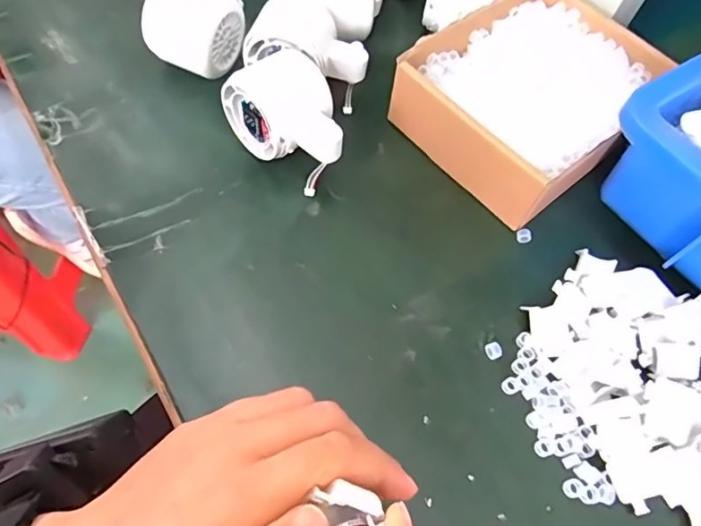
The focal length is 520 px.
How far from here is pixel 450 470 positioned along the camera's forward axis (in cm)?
27.1

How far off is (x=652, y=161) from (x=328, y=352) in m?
0.224

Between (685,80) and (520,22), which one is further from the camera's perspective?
(520,22)

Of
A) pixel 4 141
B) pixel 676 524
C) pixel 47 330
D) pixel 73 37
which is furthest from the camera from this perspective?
pixel 47 330

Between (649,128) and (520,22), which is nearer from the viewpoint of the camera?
(649,128)

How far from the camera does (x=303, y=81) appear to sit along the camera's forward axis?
0.327 meters

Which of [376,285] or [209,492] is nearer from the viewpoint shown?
[209,492]

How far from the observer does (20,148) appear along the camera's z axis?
1.831ft

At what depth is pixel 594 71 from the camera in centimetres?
38.8

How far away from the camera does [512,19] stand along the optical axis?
40.2cm

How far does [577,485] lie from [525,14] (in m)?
0.336

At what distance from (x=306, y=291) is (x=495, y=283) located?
0.119m

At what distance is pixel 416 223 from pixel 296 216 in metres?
0.081

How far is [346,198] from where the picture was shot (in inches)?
13.81

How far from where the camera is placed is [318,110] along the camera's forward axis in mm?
326

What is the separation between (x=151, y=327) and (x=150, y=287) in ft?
0.084

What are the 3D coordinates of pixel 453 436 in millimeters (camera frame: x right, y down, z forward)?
(55, 93, 280)

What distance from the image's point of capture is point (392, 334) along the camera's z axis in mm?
305

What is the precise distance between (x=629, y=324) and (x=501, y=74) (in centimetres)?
20.2

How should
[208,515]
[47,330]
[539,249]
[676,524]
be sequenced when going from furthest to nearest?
1. [47,330]
2. [539,249]
3. [676,524]
4. [208,515]

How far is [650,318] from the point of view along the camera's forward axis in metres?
0.316

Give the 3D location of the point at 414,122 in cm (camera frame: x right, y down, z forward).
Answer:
(4.7, -10.2, 37.6)

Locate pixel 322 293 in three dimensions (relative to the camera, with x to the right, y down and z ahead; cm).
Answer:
(-1.7, 1.9, 31.3)
